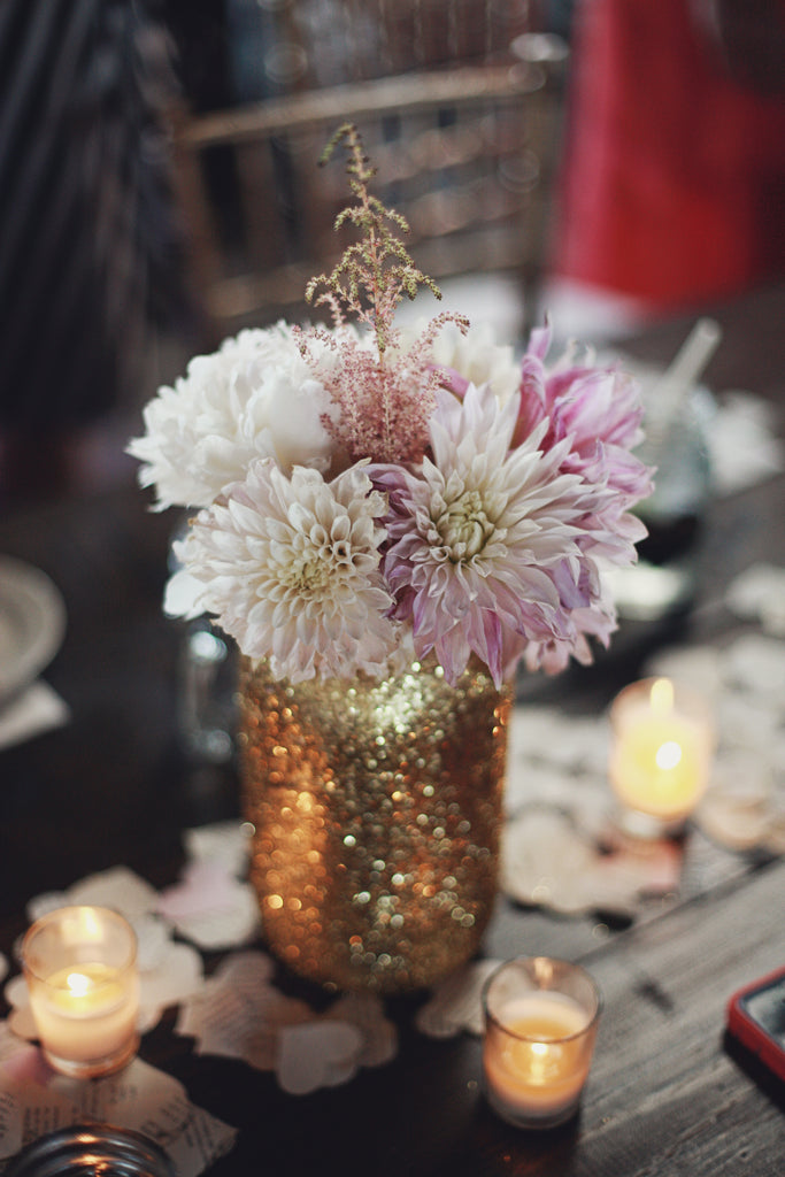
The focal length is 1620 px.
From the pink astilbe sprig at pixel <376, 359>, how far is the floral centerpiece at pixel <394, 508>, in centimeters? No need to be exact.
6 centimeters.
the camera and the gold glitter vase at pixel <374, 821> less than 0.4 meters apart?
No.
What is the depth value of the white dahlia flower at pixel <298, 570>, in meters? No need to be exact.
0.57 meters.
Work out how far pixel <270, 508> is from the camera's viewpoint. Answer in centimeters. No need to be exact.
58 centimeters.
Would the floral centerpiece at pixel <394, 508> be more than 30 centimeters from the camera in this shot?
Yes.
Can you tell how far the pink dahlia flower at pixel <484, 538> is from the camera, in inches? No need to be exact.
23 inches.
